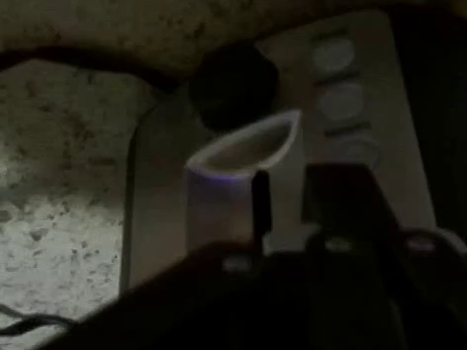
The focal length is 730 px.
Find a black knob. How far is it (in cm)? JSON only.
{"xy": [234, 75], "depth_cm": 22.8}
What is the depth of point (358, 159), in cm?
19.8
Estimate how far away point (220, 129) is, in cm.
23.1
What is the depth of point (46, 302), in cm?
39.9
